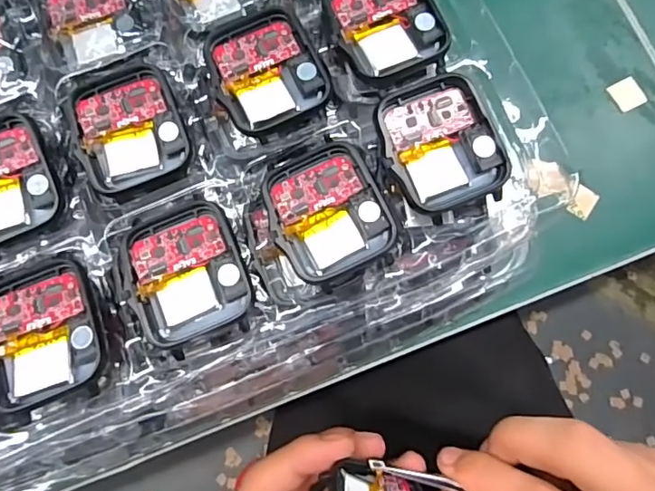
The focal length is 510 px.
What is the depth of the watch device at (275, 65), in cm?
18.7
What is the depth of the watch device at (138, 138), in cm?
18.4
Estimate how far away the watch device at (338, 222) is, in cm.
17.5
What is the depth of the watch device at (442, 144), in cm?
17.4
